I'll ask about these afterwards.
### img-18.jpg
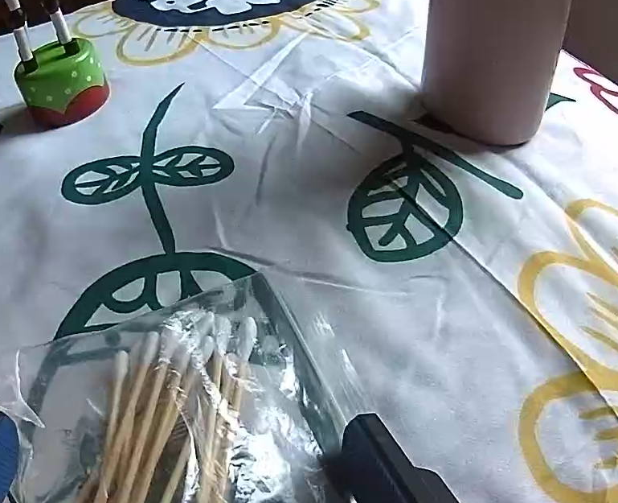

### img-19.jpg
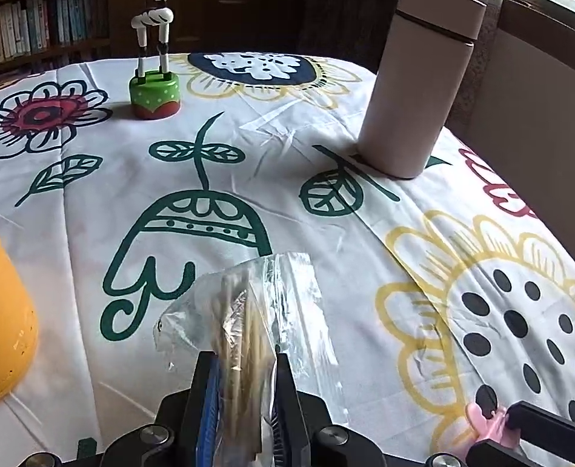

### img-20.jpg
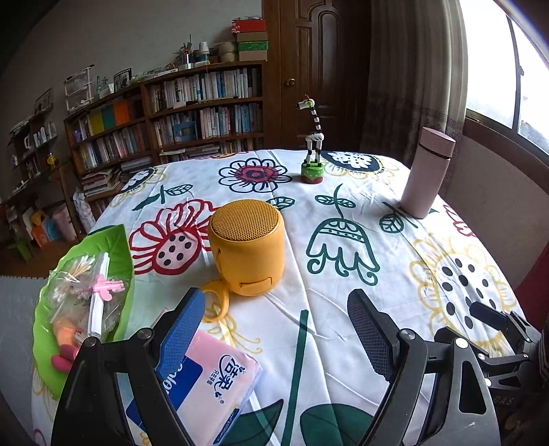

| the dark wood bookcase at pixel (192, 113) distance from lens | 1.174 meters. |
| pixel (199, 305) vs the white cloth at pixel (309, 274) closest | Pixel (199, 305). |
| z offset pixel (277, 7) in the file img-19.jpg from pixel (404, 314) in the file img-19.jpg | 1.271 meters. |
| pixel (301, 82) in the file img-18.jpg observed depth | 0.238 meters. |
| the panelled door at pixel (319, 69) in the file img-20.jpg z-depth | 1.221 meters. |
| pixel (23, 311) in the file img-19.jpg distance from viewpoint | 0.123 meters. |
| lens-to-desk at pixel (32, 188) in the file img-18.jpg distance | 0.185 meters. |
